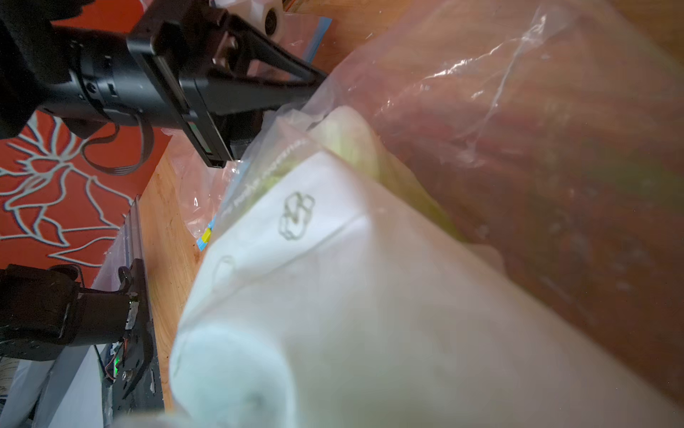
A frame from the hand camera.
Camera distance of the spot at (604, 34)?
Somewhere near 11.6 centimeters.

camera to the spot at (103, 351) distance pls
Its depth is about 38.6 centimeters.

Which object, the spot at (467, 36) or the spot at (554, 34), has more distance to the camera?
That would be the spot at (467, 36).

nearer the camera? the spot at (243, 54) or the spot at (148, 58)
The spot at (148, 58), I think.

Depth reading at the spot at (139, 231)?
47.8 centimeters, roughly.

